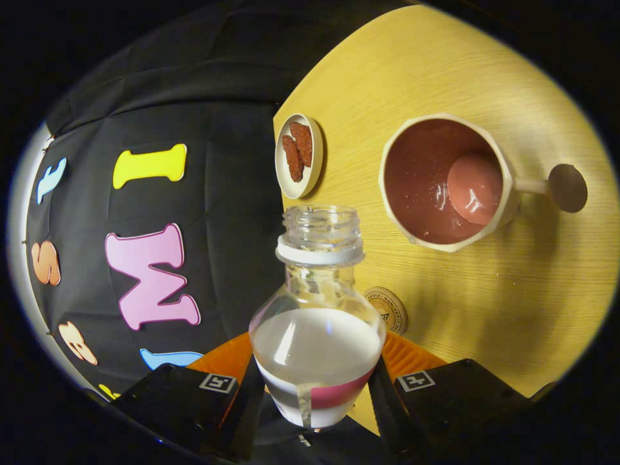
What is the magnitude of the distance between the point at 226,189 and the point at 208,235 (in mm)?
180

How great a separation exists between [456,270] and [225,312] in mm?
624

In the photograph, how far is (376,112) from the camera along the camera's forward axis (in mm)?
251

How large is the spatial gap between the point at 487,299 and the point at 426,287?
0.270 ft

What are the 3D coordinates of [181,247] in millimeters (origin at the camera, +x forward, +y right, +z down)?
(561, -395, 49)

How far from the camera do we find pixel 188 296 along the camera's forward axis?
54.5cm

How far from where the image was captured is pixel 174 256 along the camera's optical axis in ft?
1.802

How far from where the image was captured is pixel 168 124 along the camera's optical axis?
582 mm

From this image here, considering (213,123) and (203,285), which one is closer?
(203,285)

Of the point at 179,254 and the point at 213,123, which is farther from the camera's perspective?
the point at 213,123

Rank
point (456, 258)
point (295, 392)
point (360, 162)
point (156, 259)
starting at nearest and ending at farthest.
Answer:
point (295, 392) → point (456, 258) → point (360, 162) → point (156, 259)

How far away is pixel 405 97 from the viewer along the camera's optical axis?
0.201 m

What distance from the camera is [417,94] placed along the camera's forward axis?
0.605 ft

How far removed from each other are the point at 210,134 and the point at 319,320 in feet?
2.705

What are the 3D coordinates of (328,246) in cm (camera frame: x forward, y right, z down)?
(7.9, 0.7, 0.6)

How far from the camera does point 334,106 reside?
1.090ft

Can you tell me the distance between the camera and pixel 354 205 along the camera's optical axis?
1.080ft

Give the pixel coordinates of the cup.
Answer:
(449,181)

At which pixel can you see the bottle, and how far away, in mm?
(318,323), 79 mm
